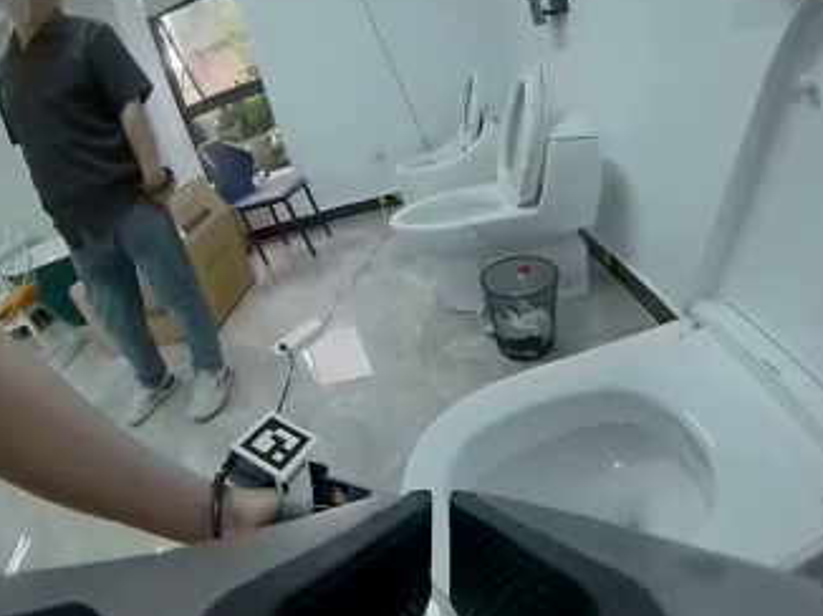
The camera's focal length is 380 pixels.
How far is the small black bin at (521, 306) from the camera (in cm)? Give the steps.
Real size ≈ 20.9 cm
Opposite edges: (485, 308), (556, 308)
Size in the image = 556 - 485 = 71 px
Depth = focal length · real size / size in the image = 380 · 20.9 / 71 = 111.9 cm
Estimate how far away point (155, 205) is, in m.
1.002
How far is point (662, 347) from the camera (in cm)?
53.6
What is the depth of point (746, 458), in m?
0.377
